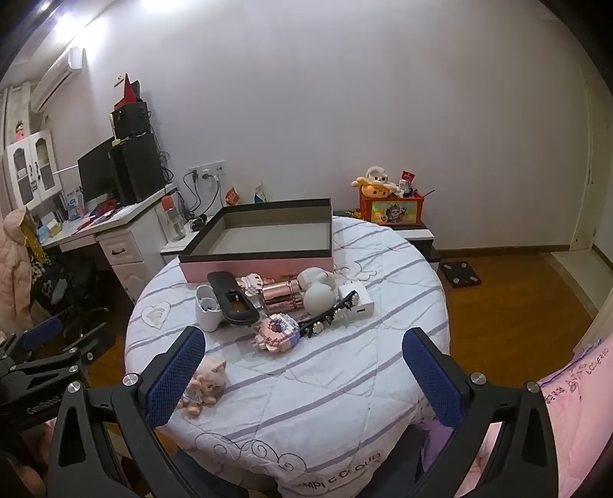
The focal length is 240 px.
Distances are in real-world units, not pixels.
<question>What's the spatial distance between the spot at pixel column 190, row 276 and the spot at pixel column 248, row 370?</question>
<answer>0.242 m</answer>
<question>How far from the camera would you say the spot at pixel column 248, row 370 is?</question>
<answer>0.263 m</answer>
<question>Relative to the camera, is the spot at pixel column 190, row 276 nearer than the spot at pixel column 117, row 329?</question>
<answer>yes</answer>
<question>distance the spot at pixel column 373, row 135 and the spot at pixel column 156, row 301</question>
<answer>1.300 m</answer>
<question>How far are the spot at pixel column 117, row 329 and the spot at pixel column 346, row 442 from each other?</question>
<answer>1.764 m</answer>
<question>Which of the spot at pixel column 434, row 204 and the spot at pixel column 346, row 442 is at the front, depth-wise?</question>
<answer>the spot at pixel column 346, row 442</answer>
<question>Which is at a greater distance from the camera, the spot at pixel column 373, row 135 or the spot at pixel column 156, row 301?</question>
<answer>the spot at pixel column 373, row 135</answer>
